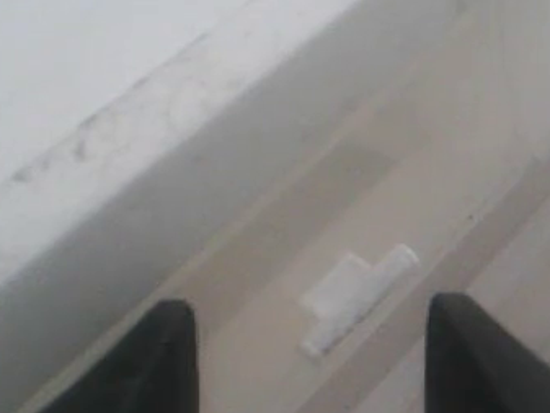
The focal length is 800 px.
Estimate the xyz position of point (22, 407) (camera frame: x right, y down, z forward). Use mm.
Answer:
(-32, 26, 107)

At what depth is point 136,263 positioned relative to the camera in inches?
4.39

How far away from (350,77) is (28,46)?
7.9cm

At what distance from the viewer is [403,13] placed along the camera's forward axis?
0.427 ft

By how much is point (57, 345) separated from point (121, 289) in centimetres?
1.1

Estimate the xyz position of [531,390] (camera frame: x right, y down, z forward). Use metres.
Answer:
(0.027, 0.020, 0.086)

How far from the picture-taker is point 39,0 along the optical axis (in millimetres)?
185

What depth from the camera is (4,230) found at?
0.346 feet

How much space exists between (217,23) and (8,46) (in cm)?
6.9

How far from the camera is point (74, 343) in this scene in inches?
4.29

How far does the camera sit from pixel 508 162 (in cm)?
20.0

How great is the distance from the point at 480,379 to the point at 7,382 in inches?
2.30

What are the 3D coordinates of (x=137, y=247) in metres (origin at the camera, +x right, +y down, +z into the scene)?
(-0.019, 0.006, 0.111)

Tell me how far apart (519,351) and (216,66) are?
58 millimetres

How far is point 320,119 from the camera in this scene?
0.125 meters

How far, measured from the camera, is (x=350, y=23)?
0.123m

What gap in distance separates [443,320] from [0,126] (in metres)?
0.091

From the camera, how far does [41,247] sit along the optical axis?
0.338 ft
